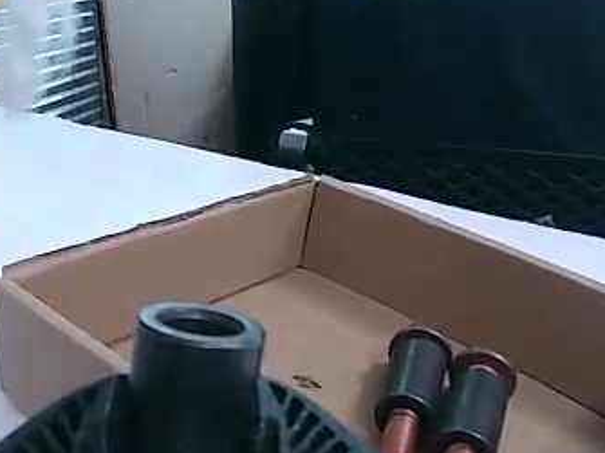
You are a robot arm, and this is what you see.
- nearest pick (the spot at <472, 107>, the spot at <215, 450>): the spot at <215, 450>
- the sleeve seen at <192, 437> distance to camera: 11 cm
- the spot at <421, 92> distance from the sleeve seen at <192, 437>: 59 cm
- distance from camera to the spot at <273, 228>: 31 cm
